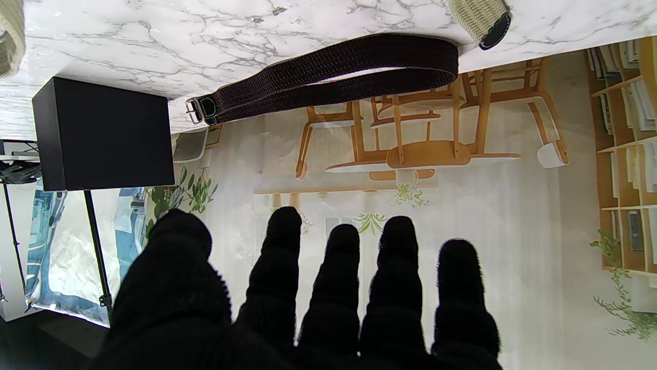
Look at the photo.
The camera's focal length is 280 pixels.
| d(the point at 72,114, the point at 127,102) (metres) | 0.07 |
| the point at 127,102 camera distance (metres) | 0.42 |
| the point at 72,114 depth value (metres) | 0.37 |
